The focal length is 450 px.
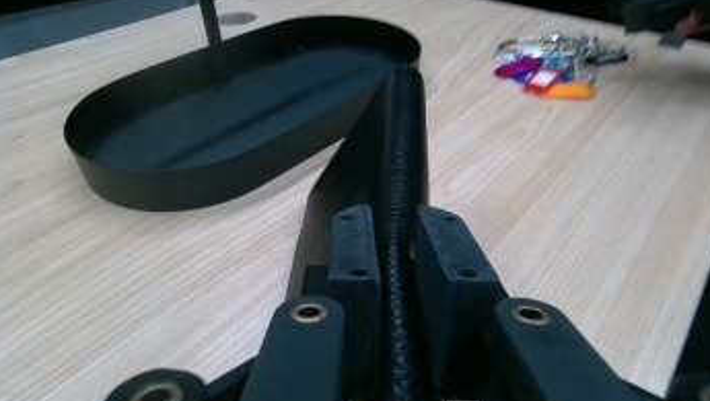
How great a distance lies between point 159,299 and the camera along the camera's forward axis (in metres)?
0.218

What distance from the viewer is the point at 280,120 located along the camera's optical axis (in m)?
0.353

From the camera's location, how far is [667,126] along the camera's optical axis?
344 mm

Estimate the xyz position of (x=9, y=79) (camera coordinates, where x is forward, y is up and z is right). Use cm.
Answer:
(41.4, 11.3, -32.2)

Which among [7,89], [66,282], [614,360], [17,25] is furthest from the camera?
[17,25]

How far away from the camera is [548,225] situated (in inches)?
10.19

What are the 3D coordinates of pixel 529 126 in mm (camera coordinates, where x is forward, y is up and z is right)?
(345, 57, 134)

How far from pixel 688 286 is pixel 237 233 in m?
0.238

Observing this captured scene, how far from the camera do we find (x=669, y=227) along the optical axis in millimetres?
257

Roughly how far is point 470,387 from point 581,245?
197mm

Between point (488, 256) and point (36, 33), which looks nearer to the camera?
point (488, 256)

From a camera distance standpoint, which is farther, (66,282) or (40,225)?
(40,225)

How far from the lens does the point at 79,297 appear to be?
0.218m

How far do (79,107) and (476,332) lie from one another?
1.060 feet

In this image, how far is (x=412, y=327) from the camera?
0.092 m

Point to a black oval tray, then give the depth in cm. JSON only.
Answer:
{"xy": [171, 188], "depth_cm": 25.8}

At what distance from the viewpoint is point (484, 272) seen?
0.256 feet

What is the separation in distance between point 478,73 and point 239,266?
29.7cm
